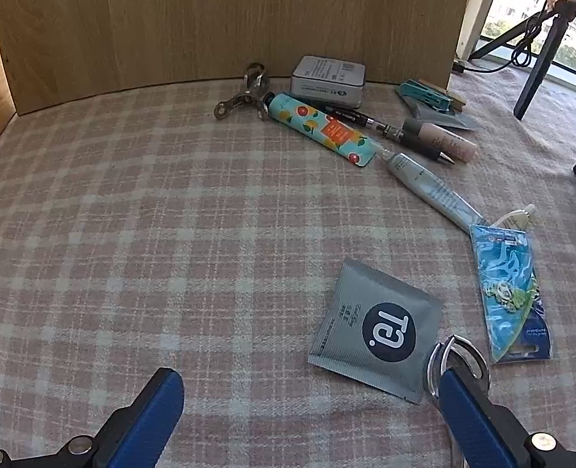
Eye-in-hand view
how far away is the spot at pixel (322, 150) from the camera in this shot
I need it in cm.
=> About 29.1 cm from the camera.
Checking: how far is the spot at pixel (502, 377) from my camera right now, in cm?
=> Somewhere near 18.6 cm.
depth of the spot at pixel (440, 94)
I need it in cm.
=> Its depth is about 32.9 cm.
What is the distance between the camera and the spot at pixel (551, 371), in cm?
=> Somewhere near 18.5 cm.
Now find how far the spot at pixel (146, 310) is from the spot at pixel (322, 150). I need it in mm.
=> Best guess: 188 mm.
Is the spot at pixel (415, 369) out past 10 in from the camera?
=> No
